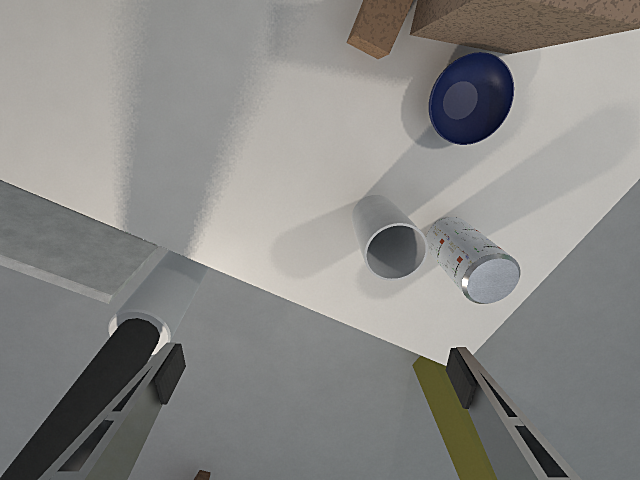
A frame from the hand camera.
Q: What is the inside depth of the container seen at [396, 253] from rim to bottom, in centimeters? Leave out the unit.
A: 11.0
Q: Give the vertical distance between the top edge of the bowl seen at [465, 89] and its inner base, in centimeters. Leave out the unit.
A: 2.9
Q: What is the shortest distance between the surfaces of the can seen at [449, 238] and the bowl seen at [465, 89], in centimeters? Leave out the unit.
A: 10.2
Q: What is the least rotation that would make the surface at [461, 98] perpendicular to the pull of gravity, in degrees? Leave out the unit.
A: 0
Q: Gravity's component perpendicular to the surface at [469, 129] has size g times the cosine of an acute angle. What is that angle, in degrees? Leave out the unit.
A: 38
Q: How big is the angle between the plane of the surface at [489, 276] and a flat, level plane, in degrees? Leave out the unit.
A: 0
